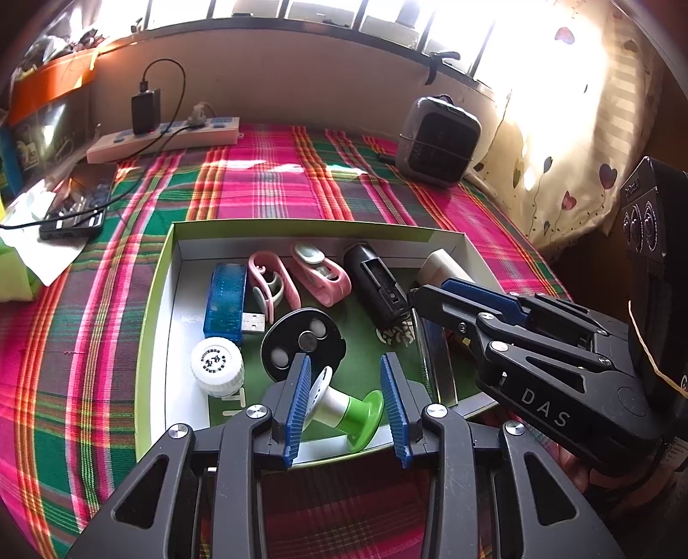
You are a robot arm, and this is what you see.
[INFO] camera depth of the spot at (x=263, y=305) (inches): 6
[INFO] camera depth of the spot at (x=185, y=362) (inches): 5
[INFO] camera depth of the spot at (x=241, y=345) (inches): 6
